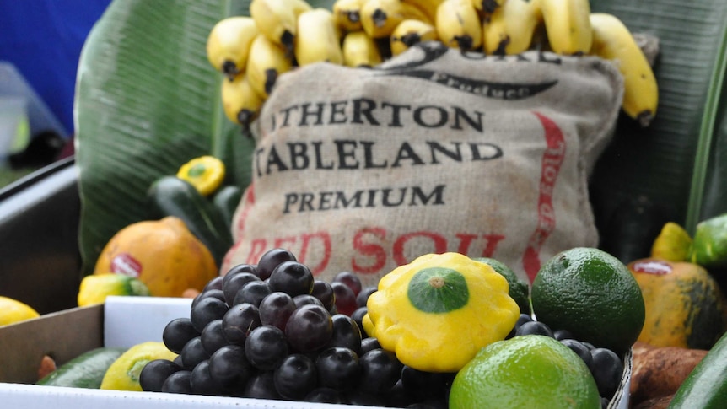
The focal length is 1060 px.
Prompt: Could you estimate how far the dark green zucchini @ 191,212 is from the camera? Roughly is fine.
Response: roughly 1099 millimetres

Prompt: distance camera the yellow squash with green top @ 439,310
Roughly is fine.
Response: roughly 538 millimetres

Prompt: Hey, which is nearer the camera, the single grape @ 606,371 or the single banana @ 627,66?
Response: the single grape

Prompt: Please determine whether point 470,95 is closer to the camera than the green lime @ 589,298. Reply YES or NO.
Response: NO

